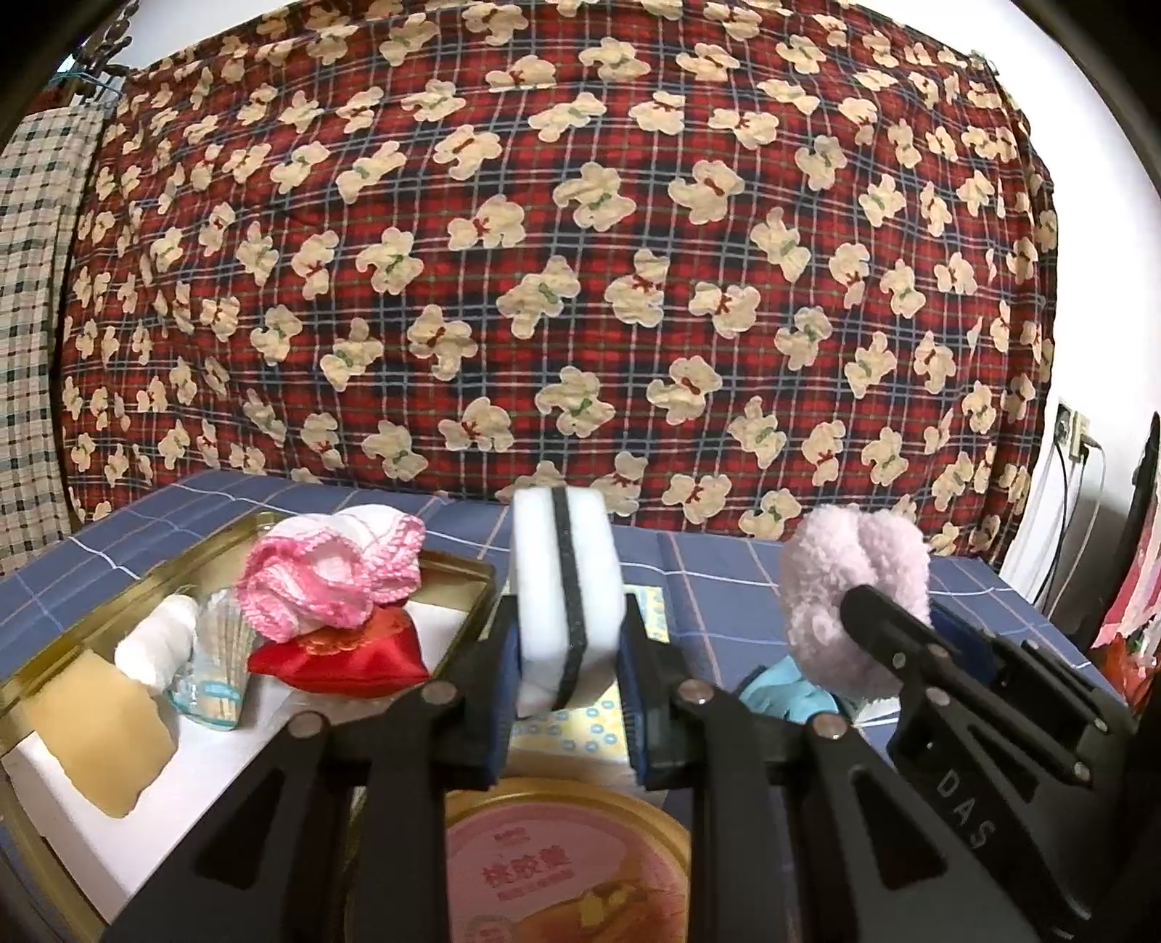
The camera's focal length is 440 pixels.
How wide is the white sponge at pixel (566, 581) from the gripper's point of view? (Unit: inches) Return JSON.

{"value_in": 1.0}

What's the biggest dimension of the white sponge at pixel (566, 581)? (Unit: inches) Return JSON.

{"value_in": 2.5}

